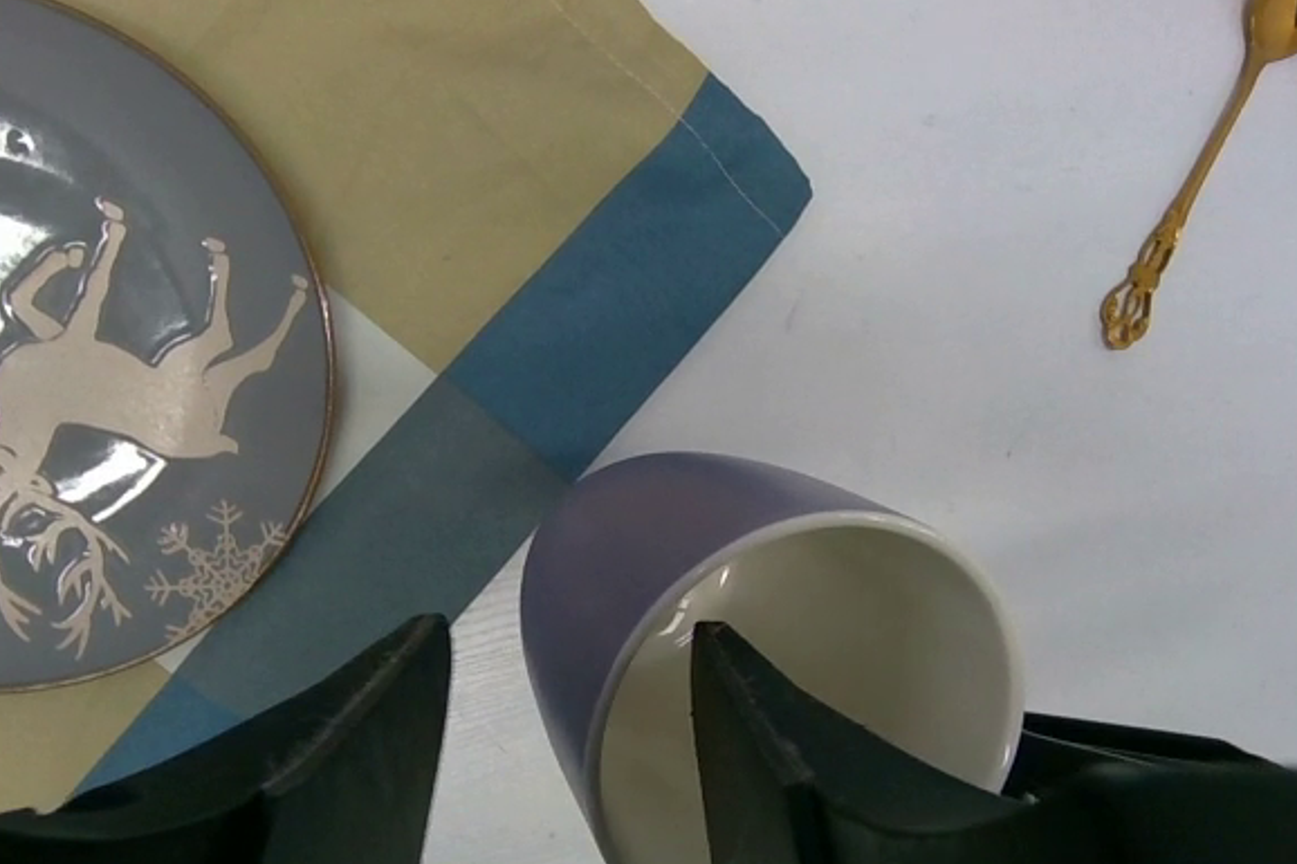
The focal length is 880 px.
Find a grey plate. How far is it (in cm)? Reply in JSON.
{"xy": [115, 351], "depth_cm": 28.2}
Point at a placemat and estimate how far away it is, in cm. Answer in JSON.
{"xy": [535, 196], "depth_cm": 31.0}
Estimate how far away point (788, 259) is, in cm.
34.1
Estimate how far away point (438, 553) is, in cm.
32.3
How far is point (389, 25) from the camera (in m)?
0.288
